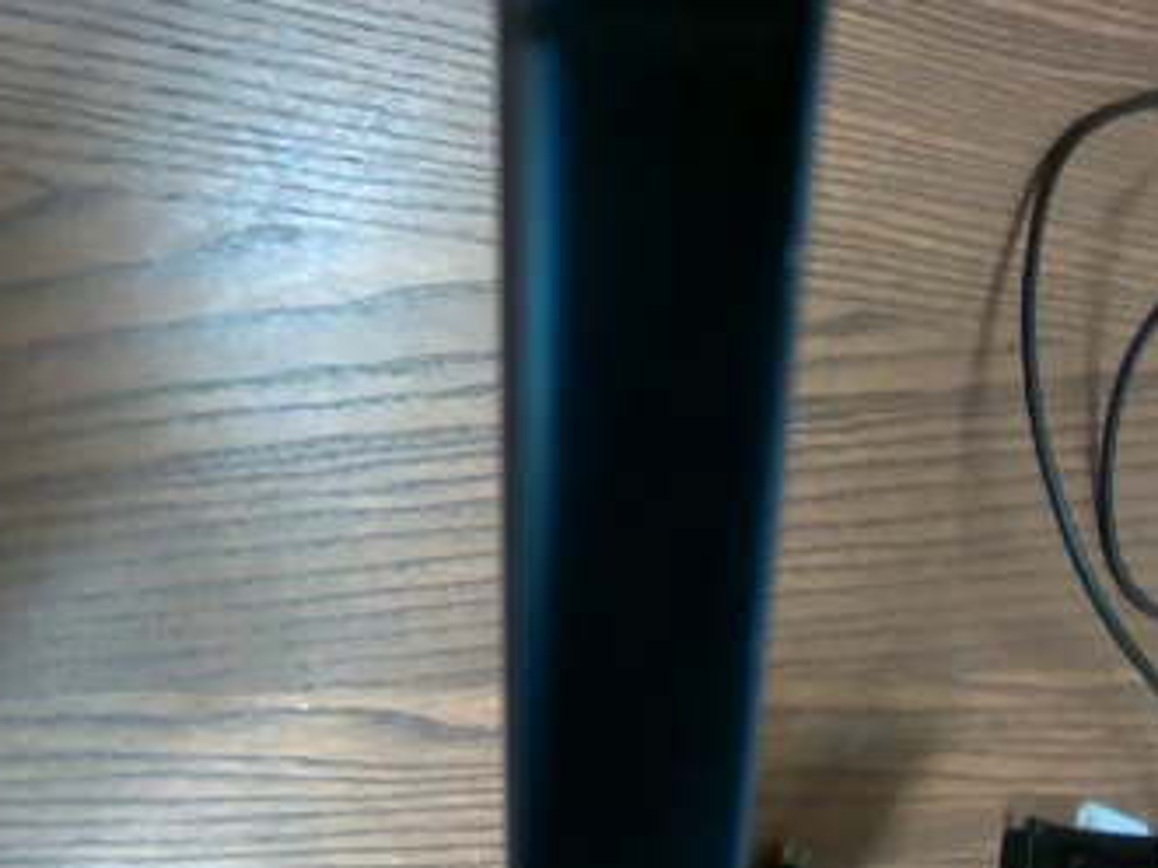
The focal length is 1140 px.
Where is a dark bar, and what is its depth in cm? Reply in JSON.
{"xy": [655, 5], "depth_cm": 3.9}
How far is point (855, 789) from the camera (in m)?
0.395
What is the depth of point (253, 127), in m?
0.267
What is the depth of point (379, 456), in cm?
29.7
